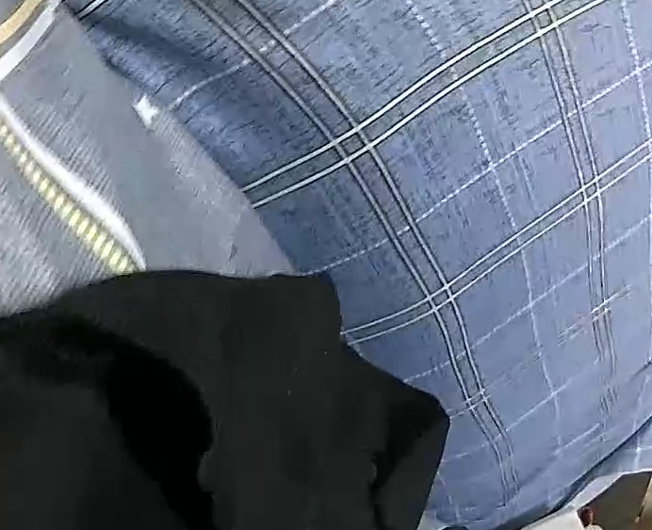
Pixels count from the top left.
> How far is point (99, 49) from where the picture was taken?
Roughly 25.9 centimetres.
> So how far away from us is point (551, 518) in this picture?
Roughly 70.8 centimetres.
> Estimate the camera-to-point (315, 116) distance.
Roughly 30.5 centimetres.
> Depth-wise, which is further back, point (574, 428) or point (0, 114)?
Point (574, 428).
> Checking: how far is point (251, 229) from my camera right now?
Roughly 31.2 centimetres.
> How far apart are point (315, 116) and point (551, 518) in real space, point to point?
Roughly 65.9 centimetres.
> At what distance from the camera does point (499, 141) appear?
Roughly 35.7 centimetres.
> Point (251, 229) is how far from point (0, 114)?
Roughly 16.8 centimetres.
